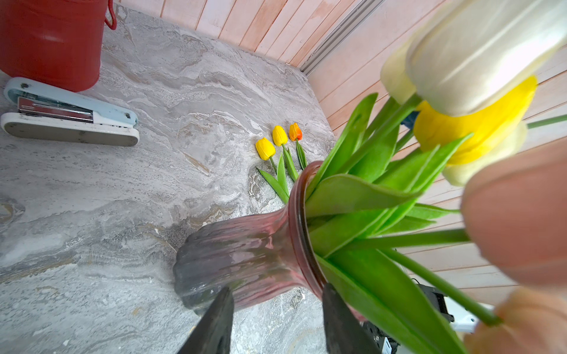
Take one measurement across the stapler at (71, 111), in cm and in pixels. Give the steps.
True span ≈ 5.0 cm
Edges: (67, 141), (74, 93)
Span in pixels = sqrt((74 - 67)^2 + (141 - 93)^2) = 49 px
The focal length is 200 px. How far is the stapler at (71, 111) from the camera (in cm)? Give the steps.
Distance = focal length * true span / span in pixels = 200 * 5.0 / 49 = 20.4 cm
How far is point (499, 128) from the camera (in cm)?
8.2
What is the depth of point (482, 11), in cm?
6.0
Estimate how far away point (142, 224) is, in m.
0.240
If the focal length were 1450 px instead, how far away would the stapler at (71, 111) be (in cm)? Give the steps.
Distance = focal length * true span / span in pixels = 1450 * 5.0 / 49 = 148.0 cm
